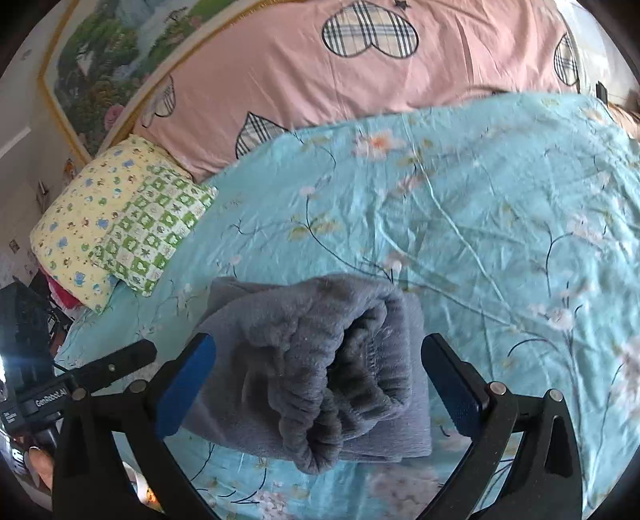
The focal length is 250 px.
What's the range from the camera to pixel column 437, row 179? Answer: Depth: 30cm.
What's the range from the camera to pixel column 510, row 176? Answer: Depth: 23cm.
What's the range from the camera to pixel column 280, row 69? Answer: Depth: 41cm.
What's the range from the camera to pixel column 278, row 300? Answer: Depth: 13cm.
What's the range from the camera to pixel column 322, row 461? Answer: Depth: 9cm.
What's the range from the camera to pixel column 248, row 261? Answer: Depth: 37cm.
